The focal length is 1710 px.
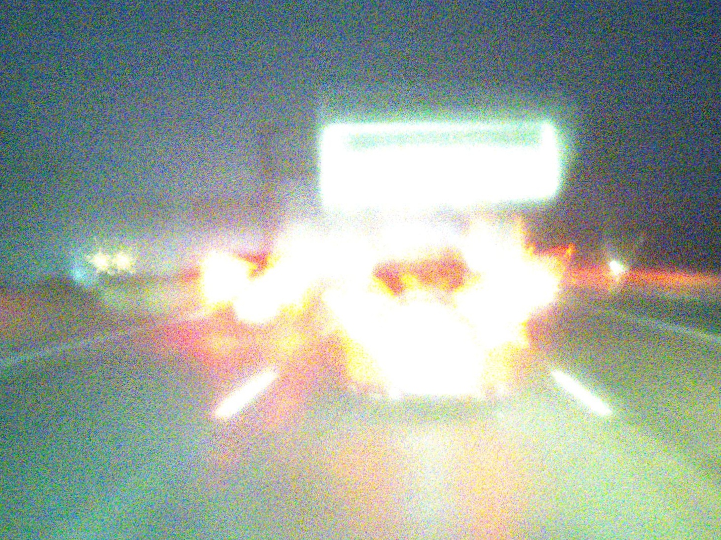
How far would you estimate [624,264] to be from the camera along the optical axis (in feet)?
258

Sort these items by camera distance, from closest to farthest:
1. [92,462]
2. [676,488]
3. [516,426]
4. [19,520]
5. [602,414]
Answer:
1. [19,520]
2. [676,488]
3. [92,462]
4. [516,426]
5. [602,414]

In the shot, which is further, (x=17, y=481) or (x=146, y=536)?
(x=17, y=481)

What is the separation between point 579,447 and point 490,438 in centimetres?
196

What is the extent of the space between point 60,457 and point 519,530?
4749 mm

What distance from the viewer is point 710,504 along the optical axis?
10.5 m

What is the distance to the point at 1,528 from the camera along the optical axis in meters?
9.59

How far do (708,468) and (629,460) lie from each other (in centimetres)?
68

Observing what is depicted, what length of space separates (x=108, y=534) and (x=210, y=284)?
23613 millimetres

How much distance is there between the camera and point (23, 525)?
9.63 meters

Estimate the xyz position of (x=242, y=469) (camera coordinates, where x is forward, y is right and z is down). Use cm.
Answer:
(1224, -84, 142)

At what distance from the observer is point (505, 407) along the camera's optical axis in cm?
1492

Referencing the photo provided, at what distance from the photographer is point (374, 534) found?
9.37 m

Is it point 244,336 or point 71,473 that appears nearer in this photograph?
point 71,473

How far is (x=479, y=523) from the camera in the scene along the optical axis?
9.72 meters

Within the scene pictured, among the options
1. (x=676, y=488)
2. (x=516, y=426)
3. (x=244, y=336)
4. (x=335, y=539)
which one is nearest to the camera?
(x=335, y=539)

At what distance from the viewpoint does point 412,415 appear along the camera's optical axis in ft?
49.1

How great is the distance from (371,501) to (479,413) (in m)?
4.19

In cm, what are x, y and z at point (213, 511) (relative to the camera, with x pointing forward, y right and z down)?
(1015, -87, 143)

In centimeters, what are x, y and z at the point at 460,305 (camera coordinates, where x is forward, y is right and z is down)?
(1502, 88, 31)

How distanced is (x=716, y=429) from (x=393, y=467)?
443cm

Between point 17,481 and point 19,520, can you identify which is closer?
point 19,520

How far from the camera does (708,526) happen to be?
9.74 meters
